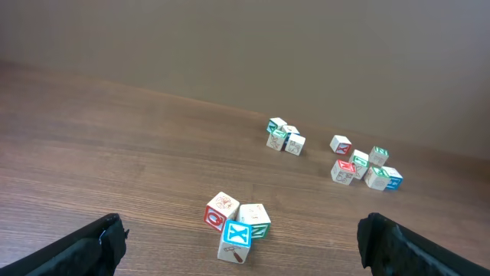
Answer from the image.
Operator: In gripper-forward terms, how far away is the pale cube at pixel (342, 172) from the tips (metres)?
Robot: Roughly 0.299 metres.
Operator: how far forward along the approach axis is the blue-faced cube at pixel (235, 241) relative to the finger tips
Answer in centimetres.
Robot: Roughly 11.3 centimetres.
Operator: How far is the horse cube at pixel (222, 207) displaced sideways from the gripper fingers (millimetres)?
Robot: 26 millimetres to the left.
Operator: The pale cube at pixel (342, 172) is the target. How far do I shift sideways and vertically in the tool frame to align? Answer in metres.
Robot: 0.173 metres to the right; 0.175 metres down.
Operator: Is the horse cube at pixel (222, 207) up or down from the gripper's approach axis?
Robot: Down.
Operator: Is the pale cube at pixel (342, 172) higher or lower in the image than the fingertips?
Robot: Higher.
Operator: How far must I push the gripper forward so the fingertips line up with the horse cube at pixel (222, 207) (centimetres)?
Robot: Roughly 15.7 centimetres.
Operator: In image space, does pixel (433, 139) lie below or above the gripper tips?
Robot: Above.
